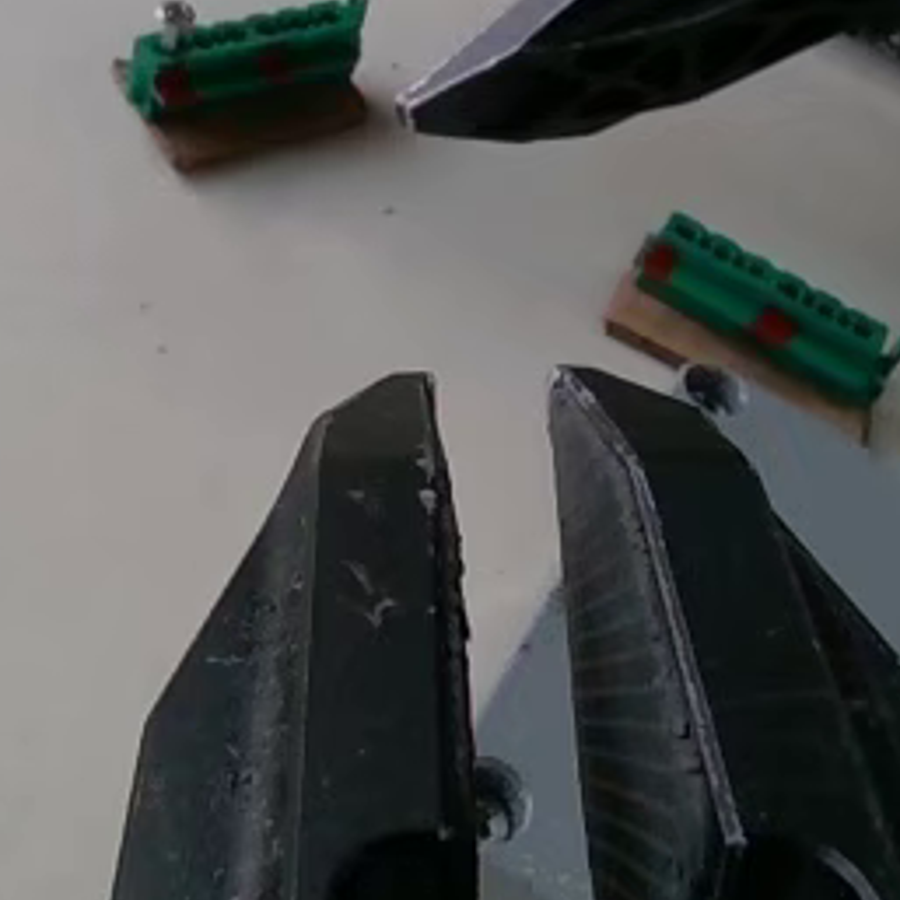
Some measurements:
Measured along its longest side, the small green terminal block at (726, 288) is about forty-nine millimetres.
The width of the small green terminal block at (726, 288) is fifteen millimetres.
